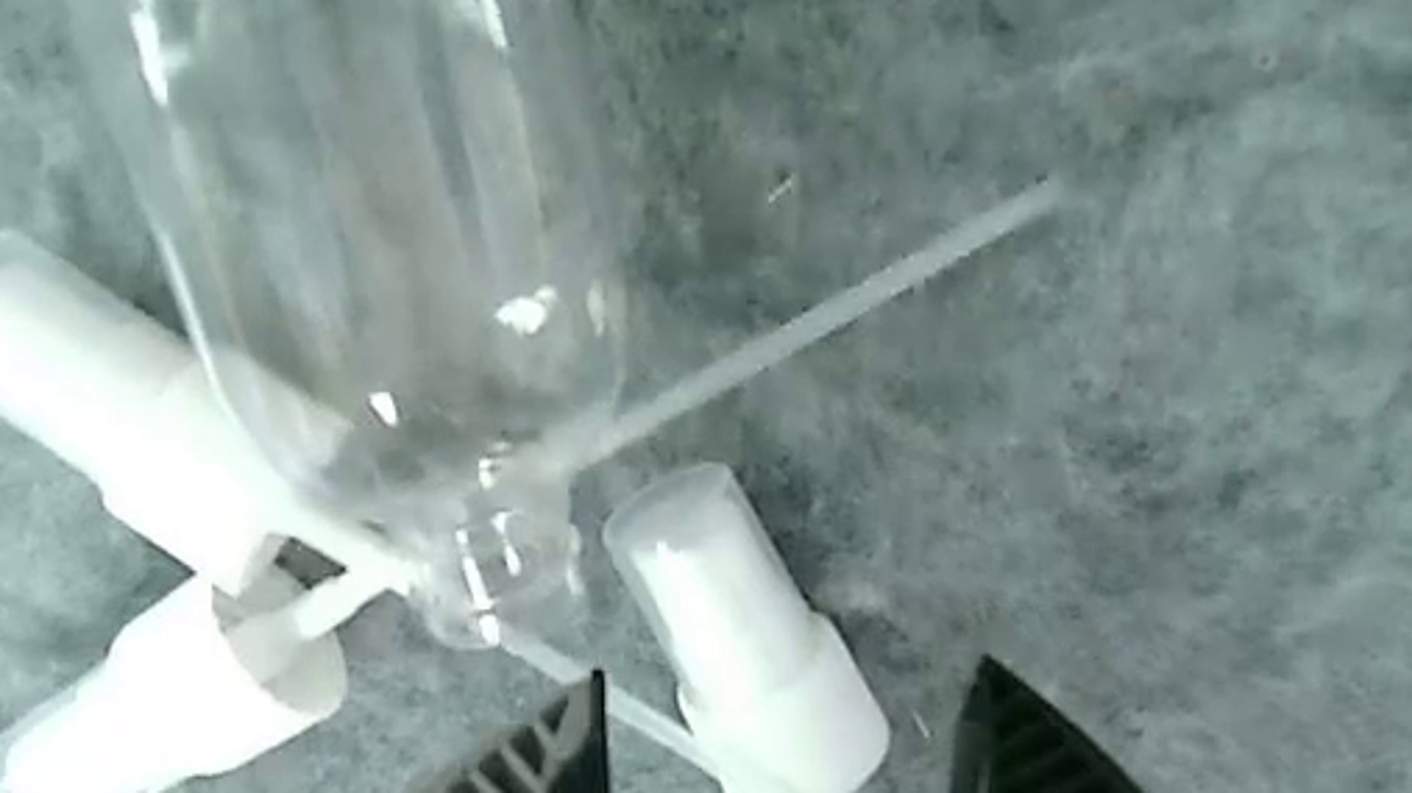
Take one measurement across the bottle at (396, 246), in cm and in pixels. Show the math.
Actual size ≈ 5.3 cm
Endpoints: (176, 289), (606, 207)
Apparent size = sqrt((606 - 176)^2 + (289 - 207)^2) = 438 px
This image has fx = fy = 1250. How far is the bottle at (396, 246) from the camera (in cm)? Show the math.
Depth = focal length * actual size / apparent size = 1250 * 5.3 / 438 = 15.1 cm
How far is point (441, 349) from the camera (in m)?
0.15
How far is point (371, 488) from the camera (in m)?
0.16
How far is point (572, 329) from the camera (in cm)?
15.4
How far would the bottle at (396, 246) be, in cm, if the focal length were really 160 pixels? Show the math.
Depth = focal length * actual size / apparent size = 160 * 5.3 / 438 = 1.9 cm
